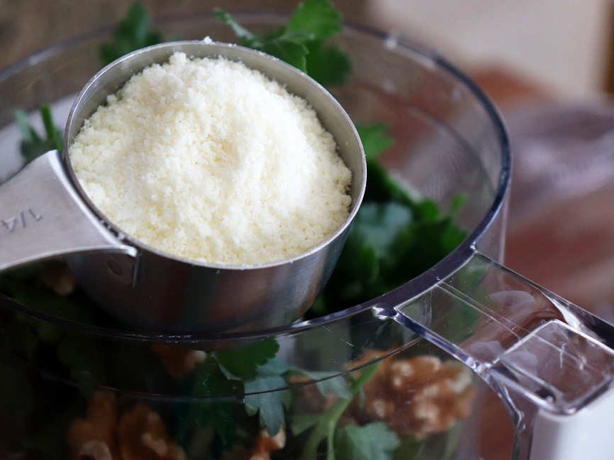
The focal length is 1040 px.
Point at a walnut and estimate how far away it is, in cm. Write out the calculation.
Position in the image: (417, 394)
Edge pixels: (357, 397), (475, 394)
Apparent size = √((475 − 357)² + (397 − 394)²) = 118 px
Real size ≈ 2.4 cm
Depth = focal length × real size / apparent size = 1040 × 2.4 / 118 = 21.2 cm
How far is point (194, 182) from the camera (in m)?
0.198
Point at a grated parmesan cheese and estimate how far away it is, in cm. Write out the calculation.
Position in the image: (212, 164)
Edge pixels: (80, 132), (349, 200)
Apparent size = √((349 − 80)² + (200 − 132)²) = 277 px
Real size ≈ 5.4 cm
Depth = focal length × real size / apparent size = 1040 × 5.4 / 277 = 20.3 cm
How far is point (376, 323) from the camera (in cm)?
19.8
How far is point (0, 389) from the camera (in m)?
0.220
